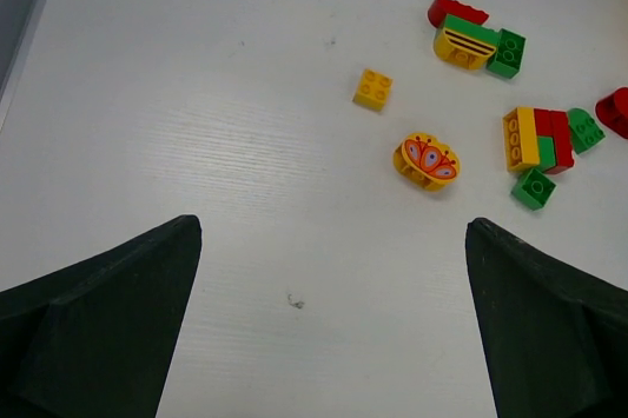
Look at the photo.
Question: Which half of the picture would contain the long yellow plastic brick at (520, 131), right or left, after a flip that keeps the top and bottom edges where they are?
Answer: left

Question: Would sliding the long yellow plastic brick at (520, 131) a little leftward in the image bring it nearer to the small yellow brick at (372, 90)?
Answer: yes

